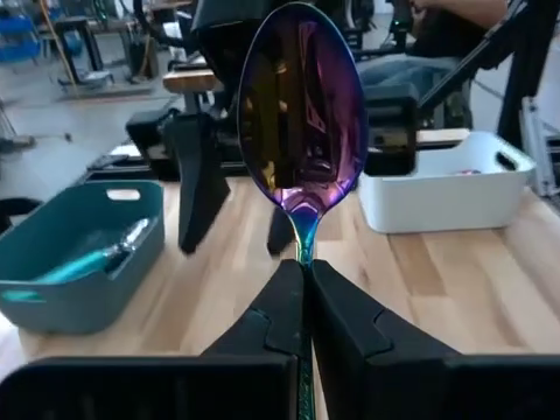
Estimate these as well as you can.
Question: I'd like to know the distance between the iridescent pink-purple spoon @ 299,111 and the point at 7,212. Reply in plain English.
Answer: As the crow flies, the iridescent pink-purple spoon @ 299,111 to the point at 7,212 is 24.4 inches.

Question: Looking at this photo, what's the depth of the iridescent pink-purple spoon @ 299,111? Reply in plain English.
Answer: The depth of the iridescent pink-purple spoon @ 299,111 is 4.2 inches.

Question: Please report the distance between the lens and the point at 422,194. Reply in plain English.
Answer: In this image, the depth of the point at 422,194 is roughly 17.5 inches.

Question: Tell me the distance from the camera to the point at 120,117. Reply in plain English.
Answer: The z-distance from the camera to the point at 120,117 is 160.0 inches.

